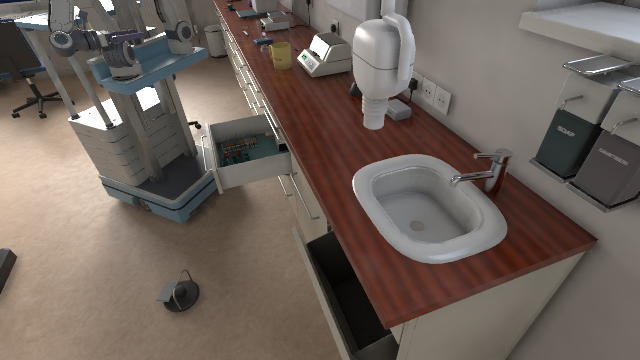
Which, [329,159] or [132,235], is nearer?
[329,159]

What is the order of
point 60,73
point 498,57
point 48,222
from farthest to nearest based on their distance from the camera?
point 60,73
point 48,222
point 498,57

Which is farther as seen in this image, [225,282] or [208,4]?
[208,4]

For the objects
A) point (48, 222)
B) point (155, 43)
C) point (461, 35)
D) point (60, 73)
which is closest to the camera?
point (461, 35)

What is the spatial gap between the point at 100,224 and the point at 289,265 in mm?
1285

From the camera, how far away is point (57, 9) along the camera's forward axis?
3.570ft

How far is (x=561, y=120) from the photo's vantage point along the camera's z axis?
2.283 ft

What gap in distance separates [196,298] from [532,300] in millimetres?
1430

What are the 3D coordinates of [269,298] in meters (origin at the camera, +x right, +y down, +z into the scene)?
(-0.252, 0.592, 1.627)

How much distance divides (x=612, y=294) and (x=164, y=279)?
1.823 metres

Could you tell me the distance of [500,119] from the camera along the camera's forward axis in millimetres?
958

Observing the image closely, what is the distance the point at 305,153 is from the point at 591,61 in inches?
29.74

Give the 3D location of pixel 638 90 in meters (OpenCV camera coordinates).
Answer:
(0.493, -0.139, 0.505)

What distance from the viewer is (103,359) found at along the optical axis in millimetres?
1432

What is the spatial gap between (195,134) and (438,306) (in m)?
2.690

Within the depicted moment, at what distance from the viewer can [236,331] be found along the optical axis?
4.933ft

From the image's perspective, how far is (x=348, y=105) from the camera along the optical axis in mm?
1363

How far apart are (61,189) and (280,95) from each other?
6.513ft

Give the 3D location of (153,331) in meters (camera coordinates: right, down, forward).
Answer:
(-0.777, 0.707, 1.520)

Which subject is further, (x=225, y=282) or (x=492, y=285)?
(x=225, y=282)

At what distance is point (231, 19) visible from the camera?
2613 millimetres

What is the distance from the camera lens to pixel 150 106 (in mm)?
1968

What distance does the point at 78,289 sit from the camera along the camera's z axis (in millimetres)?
1714
